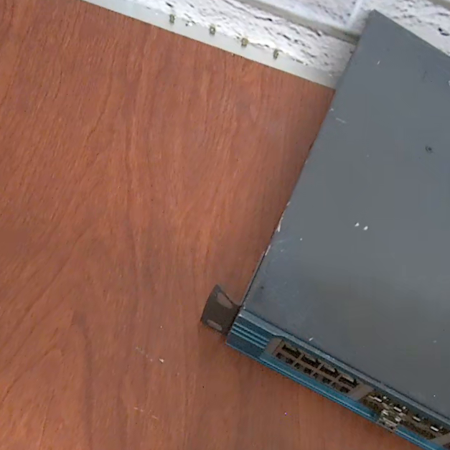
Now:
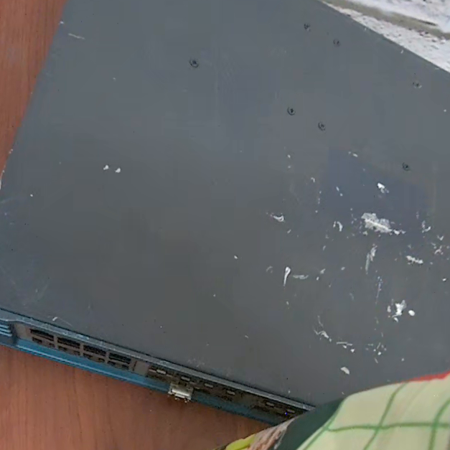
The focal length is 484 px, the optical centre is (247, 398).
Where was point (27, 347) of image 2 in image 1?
[267, 360]
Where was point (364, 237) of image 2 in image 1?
out of view
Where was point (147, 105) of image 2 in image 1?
[390, 179]
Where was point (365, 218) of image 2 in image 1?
out of view
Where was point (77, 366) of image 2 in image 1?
[302, 383]
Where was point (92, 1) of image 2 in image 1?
[354, 95]
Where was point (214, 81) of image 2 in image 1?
[442, 165]
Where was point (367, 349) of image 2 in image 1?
out of view
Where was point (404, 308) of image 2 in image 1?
out of view
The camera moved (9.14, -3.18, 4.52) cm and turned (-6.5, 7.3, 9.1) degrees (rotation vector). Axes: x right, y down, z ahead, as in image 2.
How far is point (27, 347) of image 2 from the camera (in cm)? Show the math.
Match in image 1: (267, 360)
Lens distortion: small
Corrected for the turn = (267, 360) rotated by (6.5, -7.3, -9.1) degrees = (194, 306)
Shift in x = 194 - 27 = 167 px
Pixels from centre = 194 - 247 = -53 px
Depth = (focal length × move right - pixels from centre × move ahead) / shift = (484 × 9.14 - (-53) × 4.52) / 167 = (4423.76 - (-239.56)) / 167 = 4663.32 / 167 = 27.9 cm
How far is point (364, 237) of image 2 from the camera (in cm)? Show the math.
Match in image 1: out of view, so can't triangulate
Depth by eye ≈ 32.1 cm
